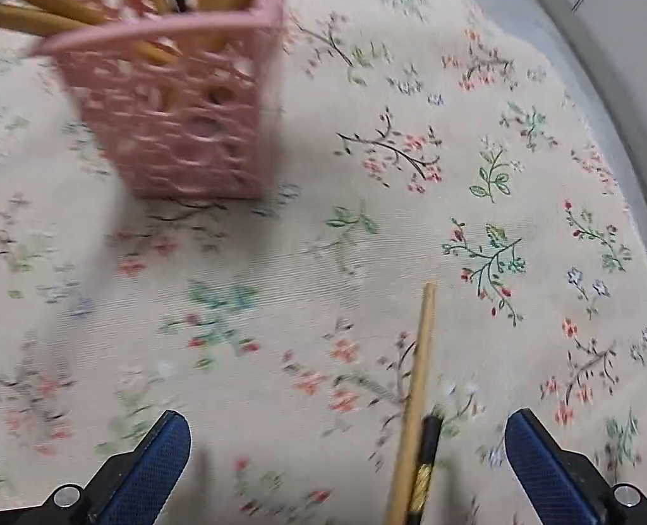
### how far is it the loose wooden chopstick at (410, 431) to the black chopstick at (417, 501)
(Unit: centimetres) Number only.
3.1

### Based on this photo, what's the distance between the floral tablecloth at (477, 179) and the pink perforated holder at (186, 110), in centimetres? Number only.
14.7

### How much distance lies between the point at (558, 322) and the point at (530, 303), point to point, in centimetres? Number only.
2.0

### Which is further into the scene, the floral tablecloth at (477, 179) or the pink perforated holder at (186, 110)?
floral tablecloth

### I'd like the distance from the camera to the black chopstick at (417, 501). (Unit: centimetres) Number only.
13.4

### Estimate the distance between the camera and the point at (467, 428). (Unit: centimetres) Number only.
14.9

